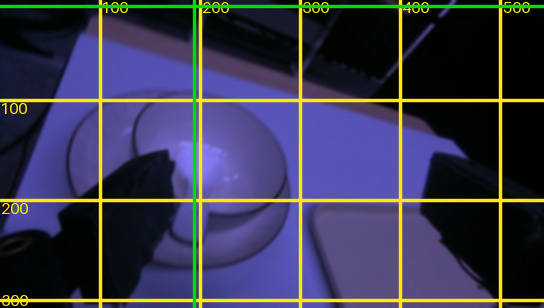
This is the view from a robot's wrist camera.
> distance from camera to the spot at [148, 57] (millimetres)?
349mm.
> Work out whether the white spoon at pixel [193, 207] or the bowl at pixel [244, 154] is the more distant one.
The bowl.
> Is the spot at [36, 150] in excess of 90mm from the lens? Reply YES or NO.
YES.
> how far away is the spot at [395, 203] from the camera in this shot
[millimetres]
398mm.
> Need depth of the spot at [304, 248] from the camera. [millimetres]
268mm.
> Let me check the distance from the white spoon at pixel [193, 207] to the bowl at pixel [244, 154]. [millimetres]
103mm.
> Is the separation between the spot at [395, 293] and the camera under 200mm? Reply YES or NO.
NO.
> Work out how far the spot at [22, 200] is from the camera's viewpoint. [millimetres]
184mm.
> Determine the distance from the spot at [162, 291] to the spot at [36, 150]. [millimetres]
144mm.
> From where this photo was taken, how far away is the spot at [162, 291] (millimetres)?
187mm.
